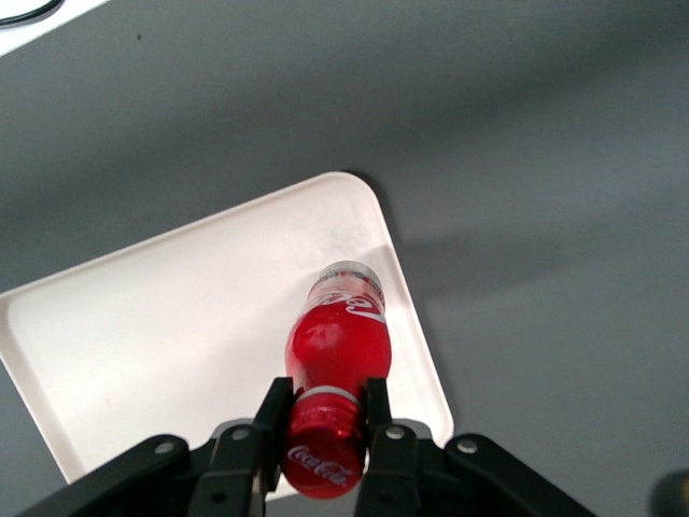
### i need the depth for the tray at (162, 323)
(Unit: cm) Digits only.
37.1

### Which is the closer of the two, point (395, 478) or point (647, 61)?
point (395, 478)

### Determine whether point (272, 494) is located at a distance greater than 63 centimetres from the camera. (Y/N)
N

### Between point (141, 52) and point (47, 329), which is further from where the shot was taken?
point (47, 329)

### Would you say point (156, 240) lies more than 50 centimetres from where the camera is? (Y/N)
N

